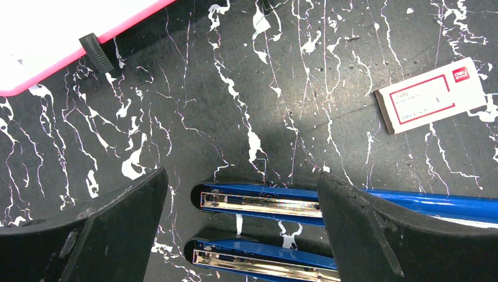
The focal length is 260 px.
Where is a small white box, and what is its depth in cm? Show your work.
Position in the image: (440, 93)
Opposite edges: (423, 74), (439, 119)
Size in the image = √((439 − 423)² + (119 − 74)²) = 48 px
Physical size ≈ 3.8 cm
Depth = focal length × physical size ÷ size in the image = 260 × 3.8 ÷ 48 = 20.6 cm
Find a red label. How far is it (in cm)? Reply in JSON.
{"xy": [460, 73], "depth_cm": 19.1}
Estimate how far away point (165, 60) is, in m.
0.244
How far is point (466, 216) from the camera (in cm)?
19.9
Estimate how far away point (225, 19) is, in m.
0.231
